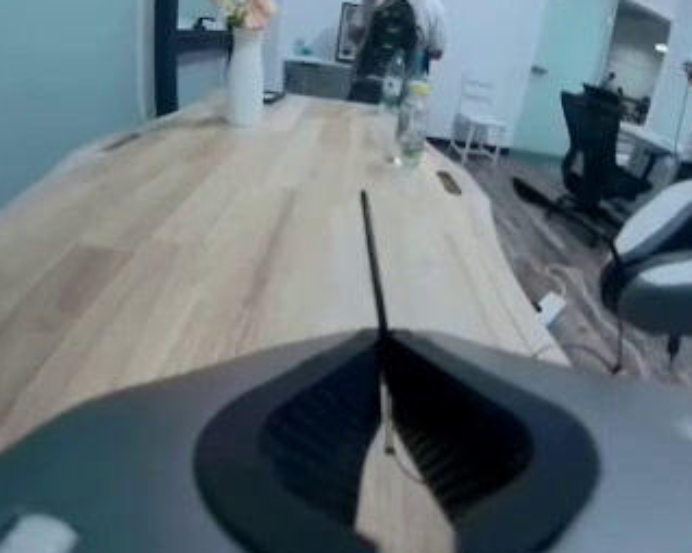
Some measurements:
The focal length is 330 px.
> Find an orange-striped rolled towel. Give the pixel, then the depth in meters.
I don't see an orange-striped rolled towel.
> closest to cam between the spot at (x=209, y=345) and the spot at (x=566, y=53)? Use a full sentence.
Measured from the camera, the closer of the spot at (x=209, y=345) and the spot at (x=566, y=53) is the spot at (x=209, y=345).
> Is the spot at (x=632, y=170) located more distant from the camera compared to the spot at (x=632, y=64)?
nope
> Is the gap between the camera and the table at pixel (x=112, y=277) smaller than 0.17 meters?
nope
